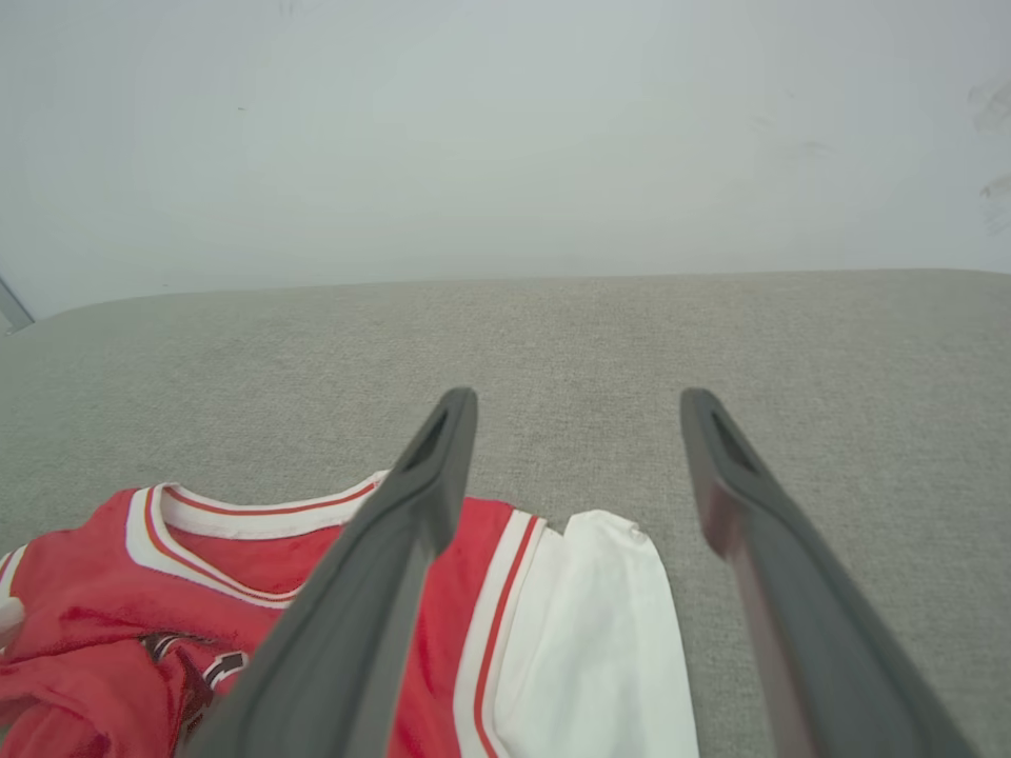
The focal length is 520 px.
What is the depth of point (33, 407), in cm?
39.2
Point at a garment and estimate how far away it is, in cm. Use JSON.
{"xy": [91, 645], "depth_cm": 20.0}
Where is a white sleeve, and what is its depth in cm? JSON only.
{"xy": [591, 691], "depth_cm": 19.1}
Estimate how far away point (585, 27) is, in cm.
50.4
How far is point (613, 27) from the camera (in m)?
0.50
